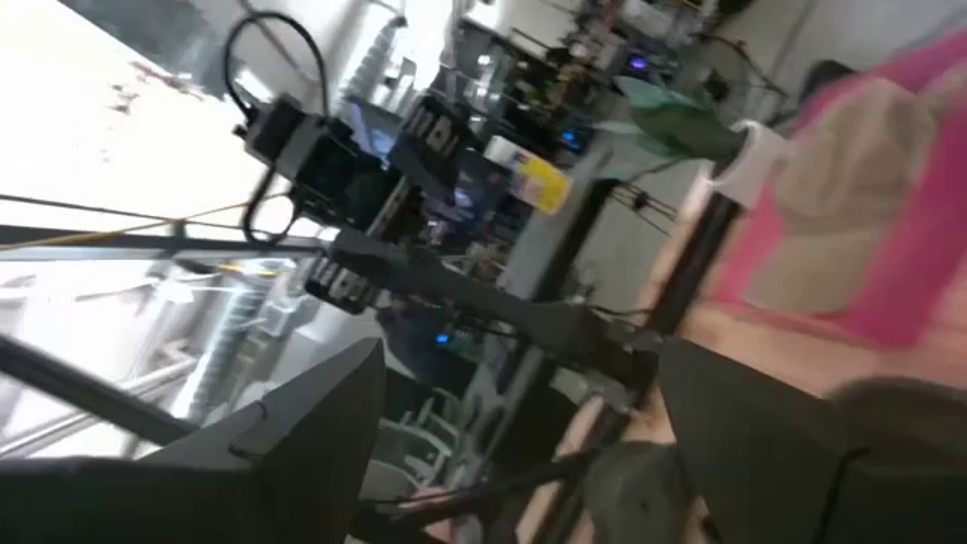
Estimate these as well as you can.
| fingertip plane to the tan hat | 30 centimetres. |
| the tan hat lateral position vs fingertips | Right: 29 centimetres. |
